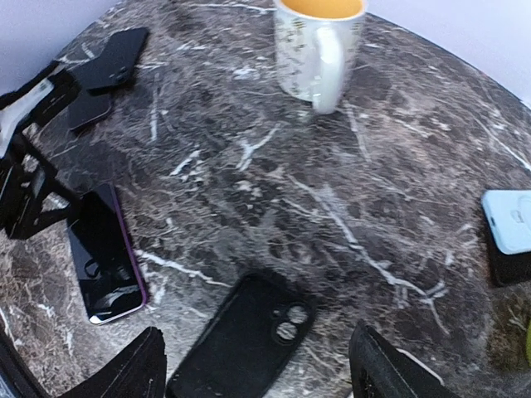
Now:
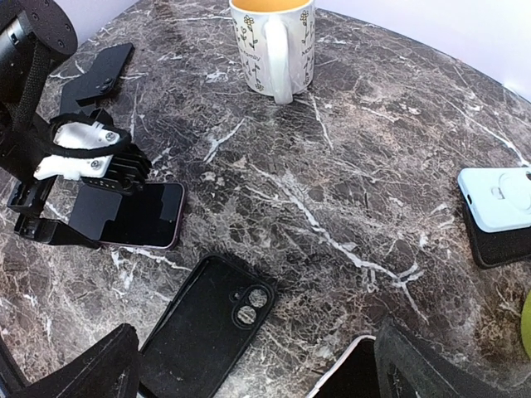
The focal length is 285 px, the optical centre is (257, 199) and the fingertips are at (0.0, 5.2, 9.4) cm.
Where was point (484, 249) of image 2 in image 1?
[501, 269]
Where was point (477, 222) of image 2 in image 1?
[498, 244]
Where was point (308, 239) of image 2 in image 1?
[346, 256]
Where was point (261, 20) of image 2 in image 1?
[313, 25]
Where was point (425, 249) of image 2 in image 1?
[450, 268]
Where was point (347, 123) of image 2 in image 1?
[382, 136]
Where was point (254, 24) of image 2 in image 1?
[304, 28]
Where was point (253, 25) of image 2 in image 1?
[303, 29]
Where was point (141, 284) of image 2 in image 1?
[174, 299]
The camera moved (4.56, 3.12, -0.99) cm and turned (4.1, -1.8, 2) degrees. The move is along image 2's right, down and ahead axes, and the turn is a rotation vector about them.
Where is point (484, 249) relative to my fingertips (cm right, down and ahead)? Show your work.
Same point in image 1: (501, 269)
Lens distortion: too large to triangulate
Depth ≈ 21.2 cm
Right of the camera ≈ 22.0 cm
Down from the camera ≈ 4.9 cm
From the fingertips = (right, down, depth) − fingertips = (22.0, 4.9, 21.2) − (0.0, 5.2, 9.4) = (22.0, -0.3, 11.8) cm
Between the fingers? no
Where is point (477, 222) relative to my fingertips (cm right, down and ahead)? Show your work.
Same point in image 1: (498, 244)
Lens distortion: too large to triangulate
Depth ≈ 21.9 cm
Right of the camera ≈ 21.3 cm
Down from the camera ≈ 2.2 cm
From the fingertips = (right, down, depth) − fingertips = (21.3, 2.2, 21.9) − (0.0, 5.2, 9.4) = (21.3, -3.0, 12.5) cm
Between the fingers? no
